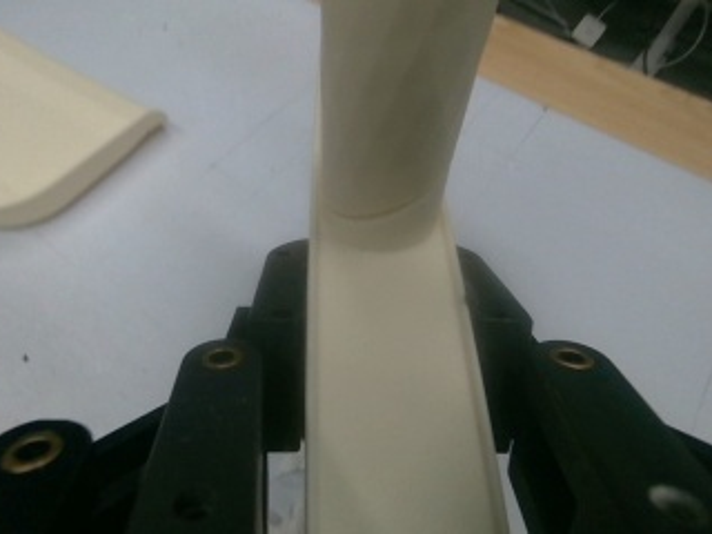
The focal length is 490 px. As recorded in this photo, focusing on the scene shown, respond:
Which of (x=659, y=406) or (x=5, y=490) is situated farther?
(x=659, y=406)

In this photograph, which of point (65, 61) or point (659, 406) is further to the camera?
point (65, 61)

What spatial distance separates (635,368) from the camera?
0.204m

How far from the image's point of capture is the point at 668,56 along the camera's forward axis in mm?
1307

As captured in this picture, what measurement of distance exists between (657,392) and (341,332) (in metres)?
0.175

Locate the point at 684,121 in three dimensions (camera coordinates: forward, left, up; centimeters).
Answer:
(31.3, -20.6, 9.2)

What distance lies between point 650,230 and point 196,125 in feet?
0.786

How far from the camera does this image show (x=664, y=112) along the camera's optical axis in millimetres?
317

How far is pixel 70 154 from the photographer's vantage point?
0.244 meters

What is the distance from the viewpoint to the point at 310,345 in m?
0.079

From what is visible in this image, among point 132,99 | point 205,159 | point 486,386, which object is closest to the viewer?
point 486,386

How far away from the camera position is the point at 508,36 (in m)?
0.349

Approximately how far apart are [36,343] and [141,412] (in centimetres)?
5.7

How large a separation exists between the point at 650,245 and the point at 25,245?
0.968ft

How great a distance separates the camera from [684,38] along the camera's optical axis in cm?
127.3

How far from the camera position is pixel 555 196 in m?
0.250

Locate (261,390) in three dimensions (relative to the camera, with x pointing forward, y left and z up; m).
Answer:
(0.065, 0.013, -0.017)

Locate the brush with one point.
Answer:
[383,167]
